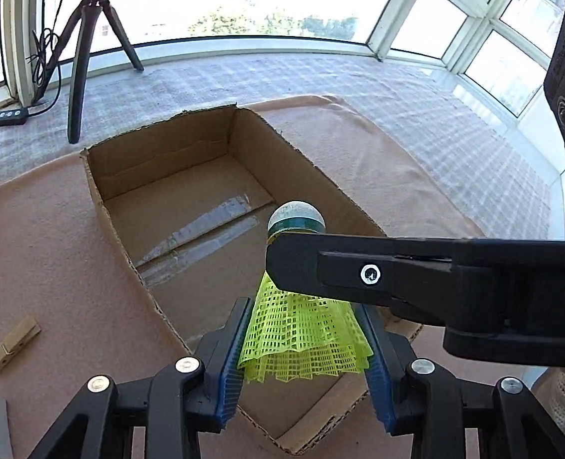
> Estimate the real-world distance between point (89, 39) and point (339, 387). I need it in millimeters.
Approx. 419 millimeters.
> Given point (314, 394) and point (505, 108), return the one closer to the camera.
Point (314, 394).
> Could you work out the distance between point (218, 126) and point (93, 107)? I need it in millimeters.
Approx. 198 millimeters.
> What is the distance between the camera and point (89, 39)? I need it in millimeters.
Approx. 244 millimeters.
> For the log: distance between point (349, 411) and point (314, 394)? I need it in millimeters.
Approx. 63 millimeters.
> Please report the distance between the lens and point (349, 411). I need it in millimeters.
Approx. 147 millimeters.
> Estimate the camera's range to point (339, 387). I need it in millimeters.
Approx. 204 millimeters.
